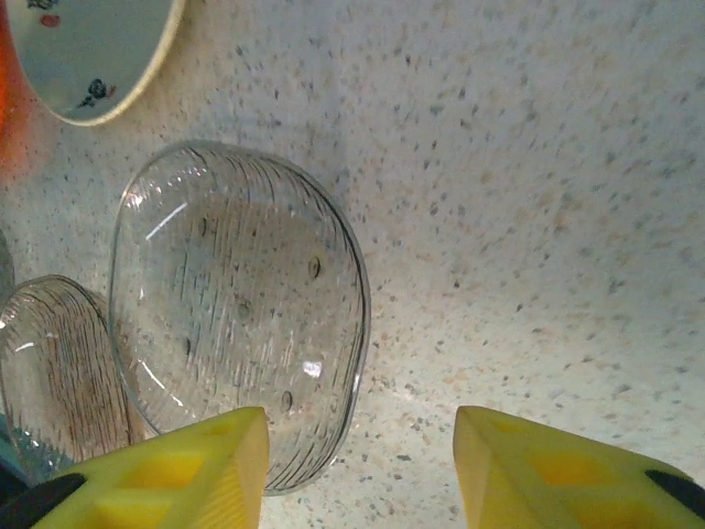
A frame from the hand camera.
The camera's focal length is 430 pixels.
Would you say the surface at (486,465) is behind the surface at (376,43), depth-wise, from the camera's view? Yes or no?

No

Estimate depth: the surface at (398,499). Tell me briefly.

It's roughly 17.0cm from the lens.

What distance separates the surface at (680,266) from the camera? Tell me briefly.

The surface at (680,266) sits about 11.9cm away.

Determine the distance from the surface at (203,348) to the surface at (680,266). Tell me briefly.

Roughly 19.8cm.

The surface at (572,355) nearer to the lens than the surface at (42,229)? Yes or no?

Yes

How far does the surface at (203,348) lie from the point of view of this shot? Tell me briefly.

About 21.8cm.

